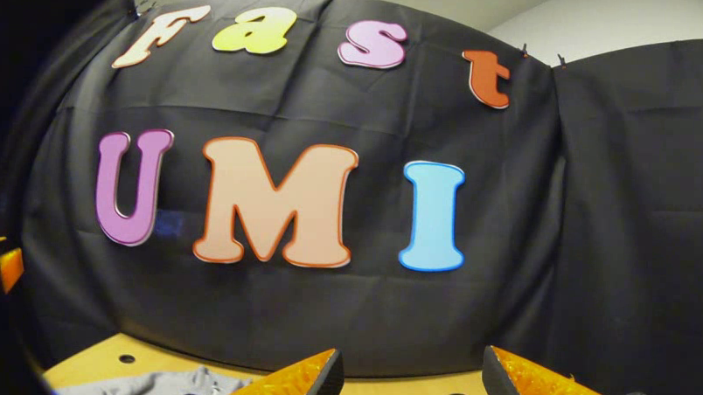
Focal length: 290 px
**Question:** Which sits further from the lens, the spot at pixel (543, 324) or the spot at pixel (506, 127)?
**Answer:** the spot at pixel (506, 127)

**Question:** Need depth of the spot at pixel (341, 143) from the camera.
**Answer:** roughly 71.1 cm

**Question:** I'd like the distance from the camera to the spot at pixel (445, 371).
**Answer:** roughly 59.5 cm

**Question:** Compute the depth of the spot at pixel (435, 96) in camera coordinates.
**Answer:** roughly 78.7 cm

